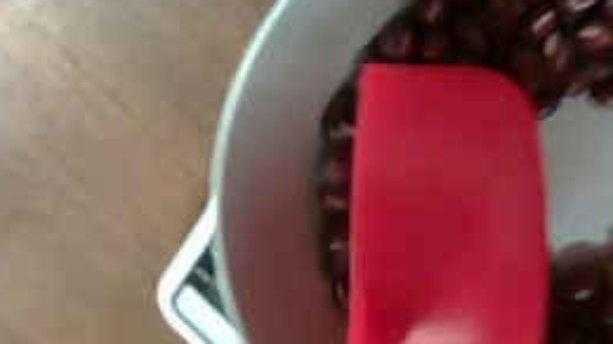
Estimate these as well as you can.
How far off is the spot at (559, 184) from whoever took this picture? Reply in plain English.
The depth is 144 millimetres.
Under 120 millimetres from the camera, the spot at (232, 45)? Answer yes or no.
no
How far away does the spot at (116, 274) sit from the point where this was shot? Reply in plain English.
I'd estimate 262 millimetres.
